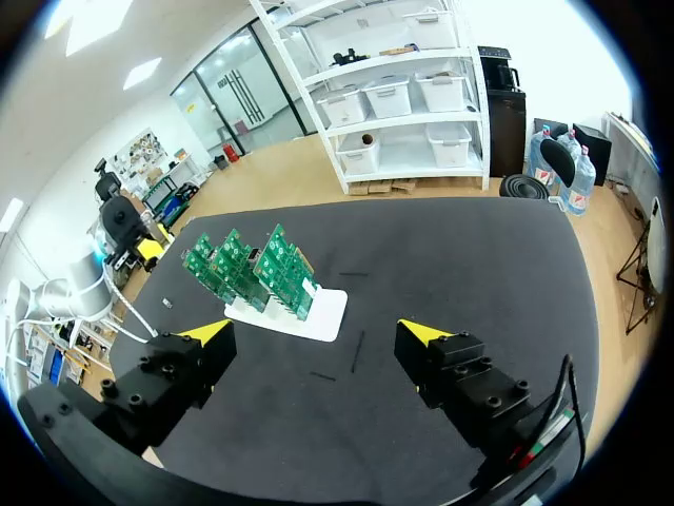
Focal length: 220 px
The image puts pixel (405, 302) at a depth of 0.28 meters.
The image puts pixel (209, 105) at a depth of 3.35 meters.
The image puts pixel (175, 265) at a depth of 0.60 meters.
